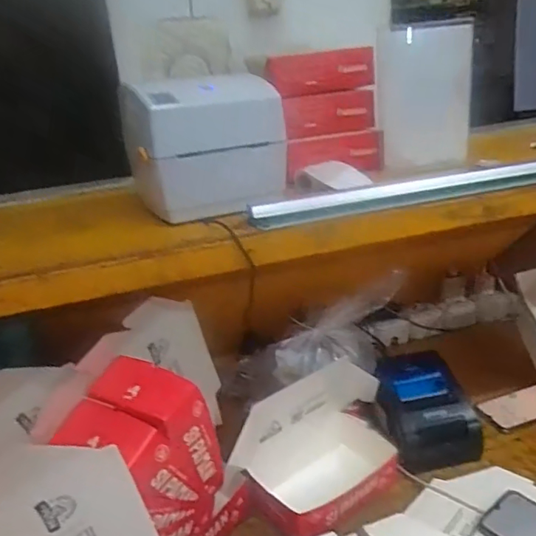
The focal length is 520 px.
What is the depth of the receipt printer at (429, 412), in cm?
84.8
